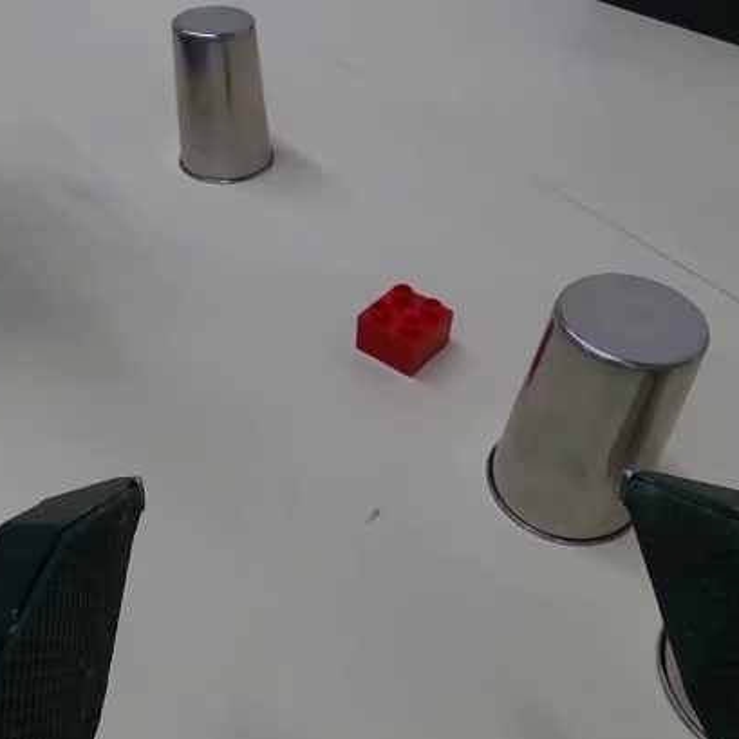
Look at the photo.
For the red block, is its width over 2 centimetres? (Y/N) Y
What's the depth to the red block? Approximately 29.9 centimetres.
